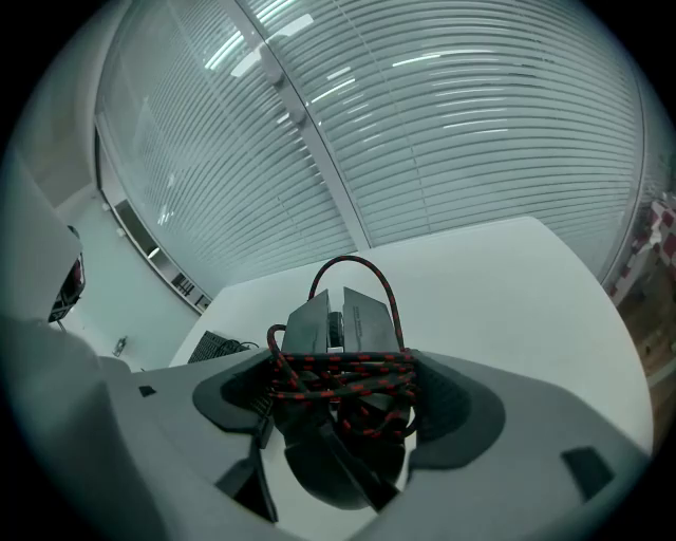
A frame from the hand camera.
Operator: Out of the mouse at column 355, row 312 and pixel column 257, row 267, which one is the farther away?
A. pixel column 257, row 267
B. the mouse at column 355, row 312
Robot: A. pixel column 257, row 267
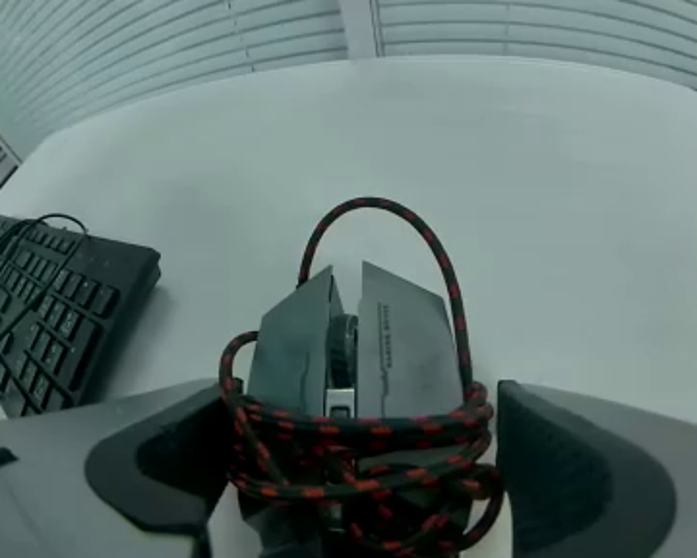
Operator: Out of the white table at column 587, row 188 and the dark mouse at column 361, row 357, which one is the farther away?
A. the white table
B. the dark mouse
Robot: A. the white table
